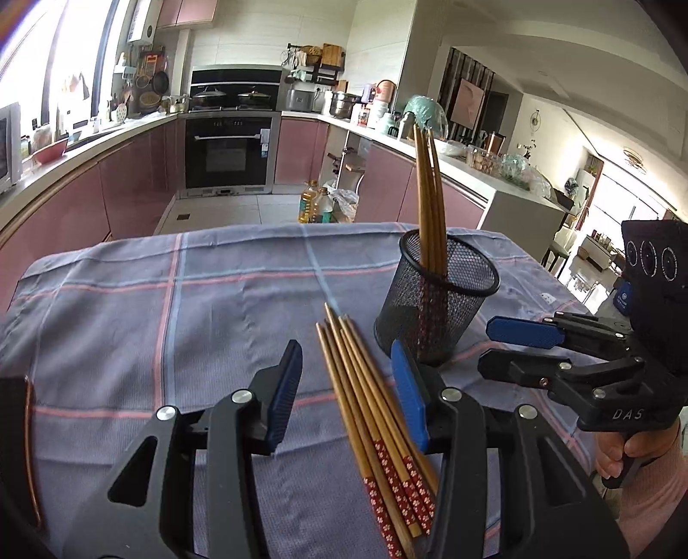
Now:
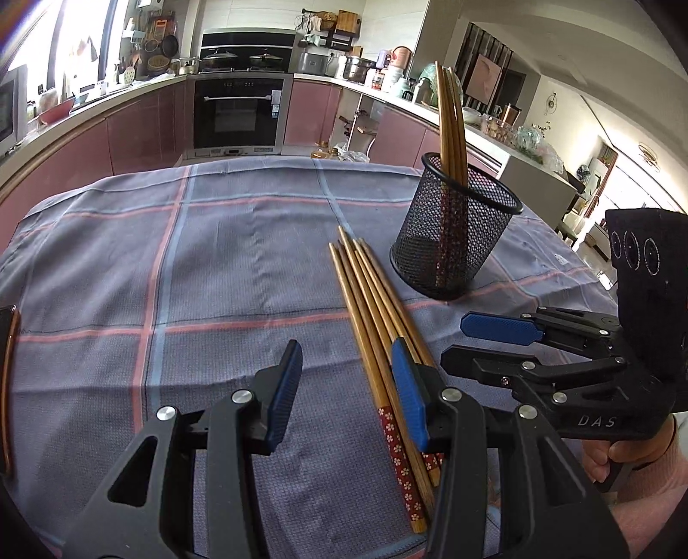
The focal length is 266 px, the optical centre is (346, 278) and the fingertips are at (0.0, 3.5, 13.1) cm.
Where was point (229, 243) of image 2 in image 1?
[223, 326]
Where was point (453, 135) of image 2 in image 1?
[433, 209]
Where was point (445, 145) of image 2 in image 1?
[424, 221]
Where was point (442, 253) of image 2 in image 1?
[422, 330]
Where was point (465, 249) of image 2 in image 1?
[444, 326]
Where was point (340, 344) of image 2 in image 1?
[329, 423]
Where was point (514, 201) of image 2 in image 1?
[492, 275]
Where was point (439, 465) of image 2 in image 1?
[417, 521]
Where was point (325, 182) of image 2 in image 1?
[311, 252]
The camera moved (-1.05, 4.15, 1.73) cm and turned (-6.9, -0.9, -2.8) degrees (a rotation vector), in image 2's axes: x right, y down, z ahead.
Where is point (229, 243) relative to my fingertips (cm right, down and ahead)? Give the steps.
In image 1: (223, 326)
Lens distortion: too large to triangulate
Depth by eye ~ 20.5 cm
Right of the camera ~ -9.8 cm
Down from the camera ~ -2.9 cm
From the fingertips = (right, down, depth) - fingertips = (-9.8, -2.9, 20.5) - (0.0, 3.5, 13.1) = (-9.8, -6.4, 7.4) cm
Would closing now pinch that exact spot? no
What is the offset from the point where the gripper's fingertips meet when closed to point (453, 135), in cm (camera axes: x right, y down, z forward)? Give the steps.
In image 1: (433, 209)
Lens distortion: too large to triangulate
Depth by eye ~ 19.4 cm
Right of the camera ~ 9.4 cm
Down from the camera ~ -12.5 cm
From the fingertips = (right, down, depth) - fingertips = (9.4, -12.5, 19.4) - (0.0, 3.5, 13.1) = (9.4, -16.0, 6.3) cm
Would closing now pinch that exact spot? no
